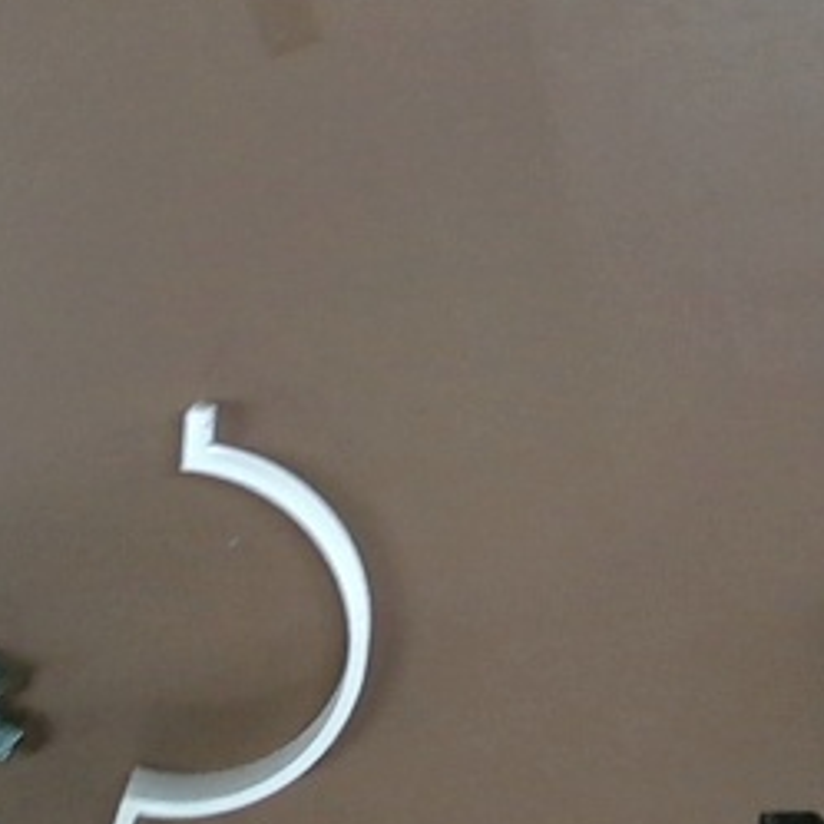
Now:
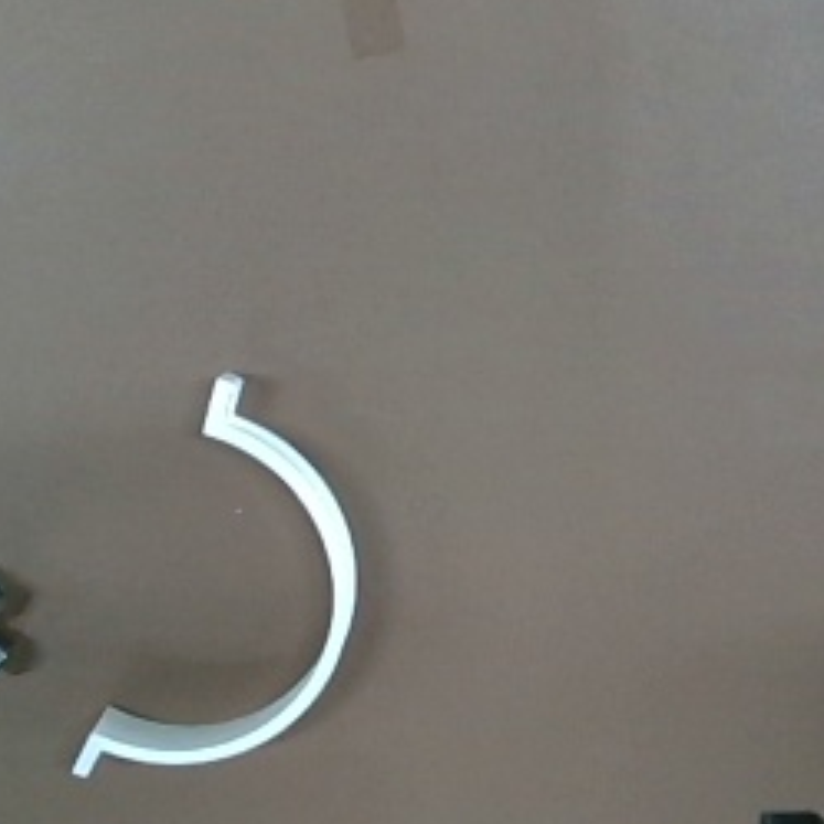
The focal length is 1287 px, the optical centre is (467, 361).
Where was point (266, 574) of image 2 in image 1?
[273, 601]
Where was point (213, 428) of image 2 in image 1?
[192, 462]
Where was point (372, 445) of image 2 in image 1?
[358, 449]
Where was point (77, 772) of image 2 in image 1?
out of view
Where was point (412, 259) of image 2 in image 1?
[365, 252]
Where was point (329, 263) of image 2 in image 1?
[281, 271]
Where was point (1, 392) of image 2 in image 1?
out of view
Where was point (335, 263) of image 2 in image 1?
[288, 269]
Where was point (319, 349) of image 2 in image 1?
[287, 360]
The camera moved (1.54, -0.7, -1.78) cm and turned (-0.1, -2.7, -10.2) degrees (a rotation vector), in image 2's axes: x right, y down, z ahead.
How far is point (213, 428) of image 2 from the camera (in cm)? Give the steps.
In image 1: (192, 462)
Lens distortion: small
With the camera's turn undone = (192, 462) rotated by (0.1, 2.7, 10.2) degrees = (241, 414)
Shift in x = 241 - 213 = 28 px
Pixels from centre = 241 - 467 = -226 px
Depth = (focal length * move right - pixels from centre * move ahead) / shift = (1287 * 1.54 - (-226) * (-1.78)) / 28 = (1981.98 - 402.28) / 28 = 1579.7 / 28 = 56.4 cm
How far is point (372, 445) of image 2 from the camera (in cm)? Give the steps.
In image 1: (358, 449)
Lens distortion: small
With the camera's turn undone = (358, 449) rotated by (0.1, 2.7, 10.2) degrees = (405, 431)
Shift in x = 405 - 372 = 33 px
Pixels from centre = 405 - 467 = -62 px
Depth = (focal length * move right - pixels from centre * move ahead) / shift = (1287 * 1.54 - (-62) * (-1.78)) / 33 = (1981.98 - 110.36) / 33 = 1871.62 / 33 = 56.7 cm
